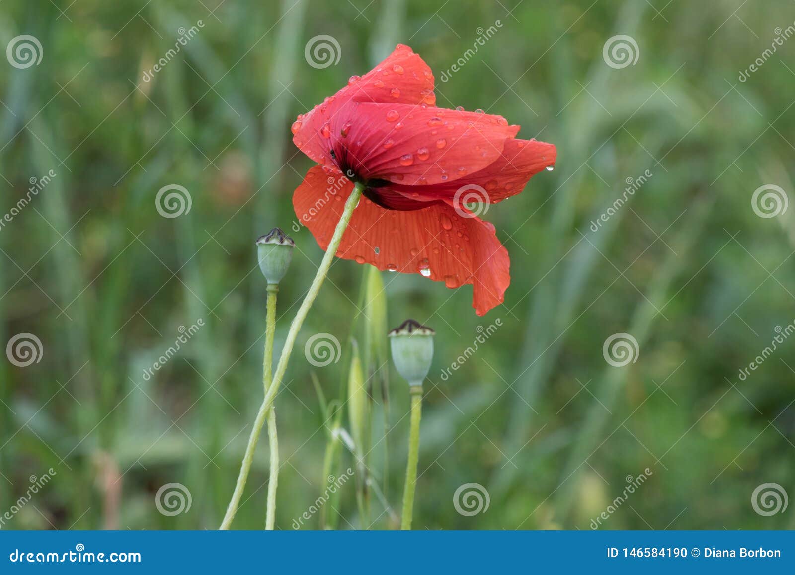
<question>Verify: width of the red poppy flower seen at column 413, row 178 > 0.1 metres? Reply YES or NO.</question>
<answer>NO</answer>
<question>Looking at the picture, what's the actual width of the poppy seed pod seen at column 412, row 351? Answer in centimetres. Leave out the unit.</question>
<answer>0.9</answer>
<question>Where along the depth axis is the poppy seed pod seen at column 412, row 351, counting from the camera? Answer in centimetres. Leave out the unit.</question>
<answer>25.0</answer>
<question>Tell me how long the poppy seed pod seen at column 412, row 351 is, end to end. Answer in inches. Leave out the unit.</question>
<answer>0.6</answer>
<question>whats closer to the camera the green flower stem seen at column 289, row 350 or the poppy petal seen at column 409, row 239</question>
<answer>green flower stem</answer>
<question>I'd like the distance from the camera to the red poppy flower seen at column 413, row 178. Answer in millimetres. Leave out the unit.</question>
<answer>254</answer>
